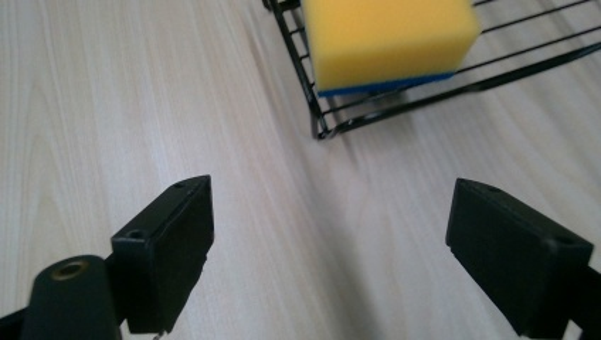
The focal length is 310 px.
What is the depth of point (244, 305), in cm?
16.2
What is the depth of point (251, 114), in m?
0.195
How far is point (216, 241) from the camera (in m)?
0.172
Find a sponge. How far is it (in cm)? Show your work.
Pixel: (389, 44)
Edges: (309, 48), (468, 48)
Size in pixels = 468 - 309 = 159 px
Actual size: about 6.7 cm
Depth = focal length * actual size / size in pixels = 310 * 6.7 / 159 = 13.1 cm
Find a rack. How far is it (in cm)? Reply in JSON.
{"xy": [569, 17], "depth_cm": 20.1}
